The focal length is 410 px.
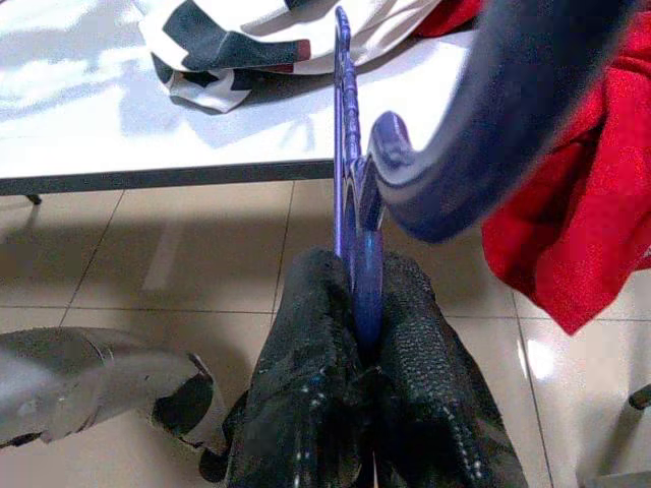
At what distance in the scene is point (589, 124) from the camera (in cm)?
19.8

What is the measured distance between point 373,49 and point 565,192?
0.475ft

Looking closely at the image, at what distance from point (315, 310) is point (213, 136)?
0.22m

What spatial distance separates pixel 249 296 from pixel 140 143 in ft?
2.39

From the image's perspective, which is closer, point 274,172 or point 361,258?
point 361,258

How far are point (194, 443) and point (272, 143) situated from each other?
1.817 feet

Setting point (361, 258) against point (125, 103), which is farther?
point (125, 103)

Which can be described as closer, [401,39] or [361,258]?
[361,258]

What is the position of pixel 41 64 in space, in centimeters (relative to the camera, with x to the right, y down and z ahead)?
(-22.9, -14.7, 33.7)

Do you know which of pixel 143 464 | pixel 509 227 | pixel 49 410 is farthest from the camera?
pixel 143 464

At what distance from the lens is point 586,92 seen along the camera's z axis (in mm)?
41

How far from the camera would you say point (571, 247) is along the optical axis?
191 millimetres

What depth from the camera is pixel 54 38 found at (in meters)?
0.36

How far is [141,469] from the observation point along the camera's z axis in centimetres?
78.9

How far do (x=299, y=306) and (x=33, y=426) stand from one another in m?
0.39

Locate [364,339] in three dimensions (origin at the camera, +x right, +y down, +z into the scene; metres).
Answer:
(0.007, 0.015, 0.067)

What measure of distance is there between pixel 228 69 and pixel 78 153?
11.2cm

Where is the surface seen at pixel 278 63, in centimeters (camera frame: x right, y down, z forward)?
(-2.7, -10.8, 24.7)

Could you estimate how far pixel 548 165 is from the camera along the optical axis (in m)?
0.21

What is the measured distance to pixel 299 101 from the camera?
26.8 cm

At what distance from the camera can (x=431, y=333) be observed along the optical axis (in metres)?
0.06

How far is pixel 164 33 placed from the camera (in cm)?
25.7

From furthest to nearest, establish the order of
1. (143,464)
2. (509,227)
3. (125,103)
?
(143,464) → (125,103) → (509,227)
